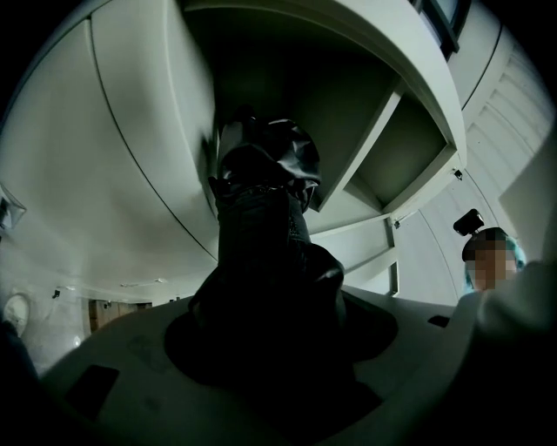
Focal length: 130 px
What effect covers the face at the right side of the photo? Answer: The face is covered by a blocky, pixelated mosaic.
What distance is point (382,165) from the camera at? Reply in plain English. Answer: Around 30.3 cm.
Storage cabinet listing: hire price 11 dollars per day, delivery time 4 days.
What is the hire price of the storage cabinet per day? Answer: The hire price of the storage cabinet is 11 dollars per day.
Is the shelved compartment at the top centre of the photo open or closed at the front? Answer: The compartment is open at the front, so its dark interior is visible.
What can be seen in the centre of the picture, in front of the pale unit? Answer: A dark black object with a shiny, wrinkled upper part can be seen there.
